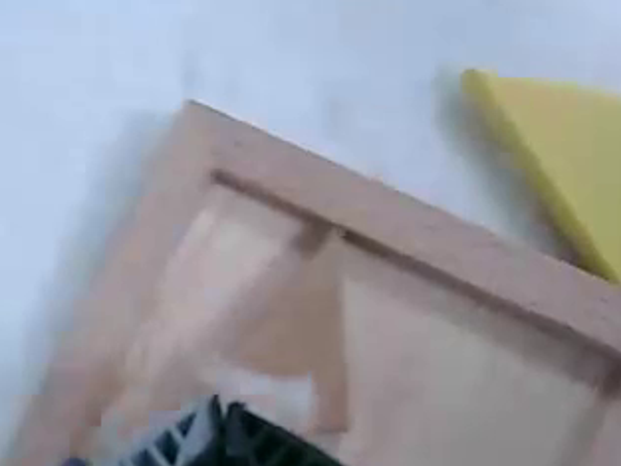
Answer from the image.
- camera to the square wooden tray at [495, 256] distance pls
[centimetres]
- Around 16.8 cm
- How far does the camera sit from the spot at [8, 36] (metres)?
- Around 0.182 m
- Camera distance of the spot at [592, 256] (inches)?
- Around 6.7 in
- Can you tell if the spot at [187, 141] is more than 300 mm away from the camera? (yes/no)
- No
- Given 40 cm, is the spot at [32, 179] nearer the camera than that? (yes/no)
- Yes
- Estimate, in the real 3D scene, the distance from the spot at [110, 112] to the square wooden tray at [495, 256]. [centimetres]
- Around 8.0 cm
